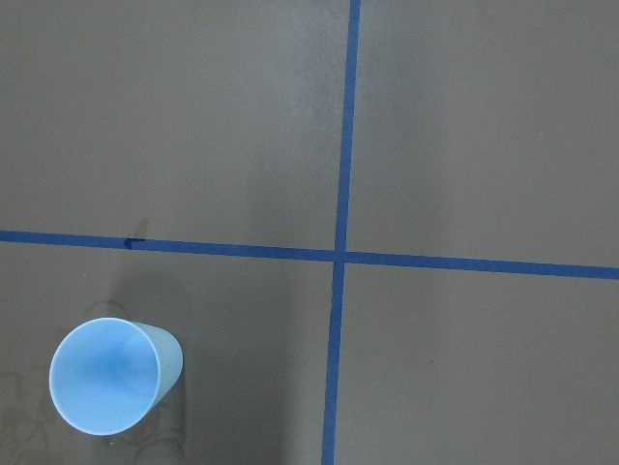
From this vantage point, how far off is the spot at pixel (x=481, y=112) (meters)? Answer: 0.407 m
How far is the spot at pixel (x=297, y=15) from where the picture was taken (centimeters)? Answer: 42.9 cm
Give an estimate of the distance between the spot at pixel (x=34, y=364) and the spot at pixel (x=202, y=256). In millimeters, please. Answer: 172 mm
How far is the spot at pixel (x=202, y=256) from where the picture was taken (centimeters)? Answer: 39.5 cm
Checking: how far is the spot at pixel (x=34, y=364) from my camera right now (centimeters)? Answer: 38.6 cm
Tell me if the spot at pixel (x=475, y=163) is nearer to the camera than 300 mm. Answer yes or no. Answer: no
